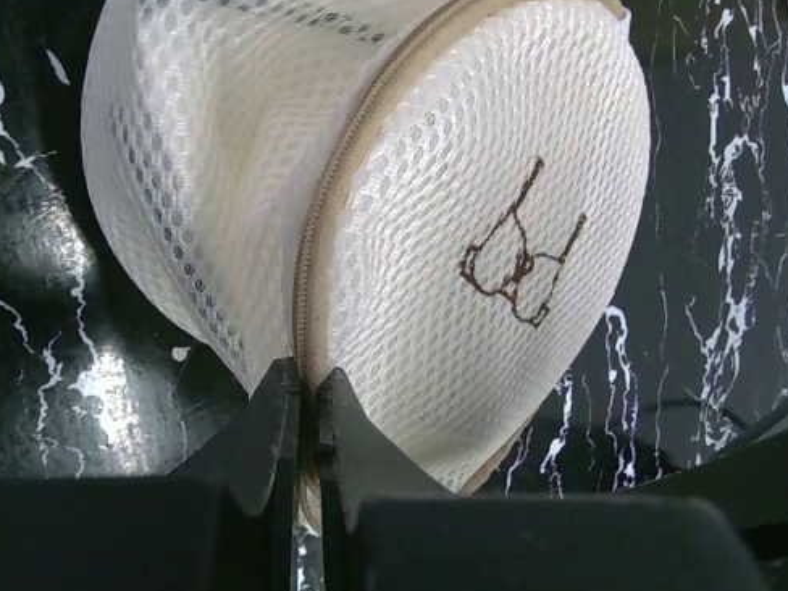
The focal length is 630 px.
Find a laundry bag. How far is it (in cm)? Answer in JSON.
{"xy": [368, 155], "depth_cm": 13.0}
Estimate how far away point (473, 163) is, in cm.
15.1
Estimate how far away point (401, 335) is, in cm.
15.1
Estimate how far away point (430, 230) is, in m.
0.148
